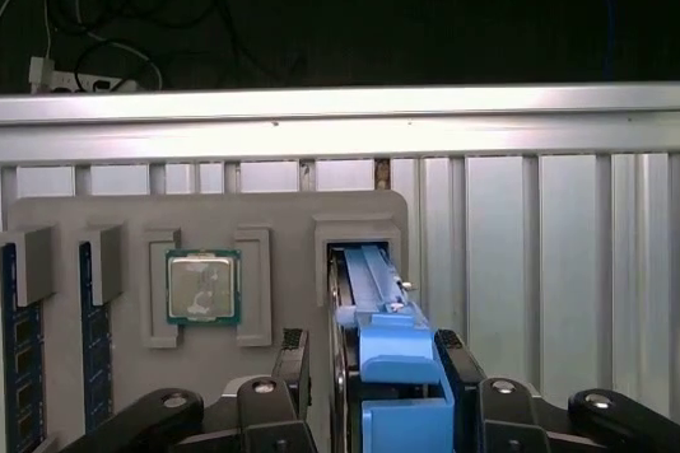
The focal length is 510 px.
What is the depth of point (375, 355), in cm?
11.9
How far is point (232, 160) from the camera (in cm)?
26.9
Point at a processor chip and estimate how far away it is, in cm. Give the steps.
Position in the image: (203, 276)
Edges: (167, 286), (238, 286)
Span in the image = 238 − 167 = 71 px
Physical span ≈ 3.5 cm
Distance from the camera = focal length × physical span / span in the image = 510 × 3.5 / 71 = 25.1 cm
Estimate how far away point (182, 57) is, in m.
1.086
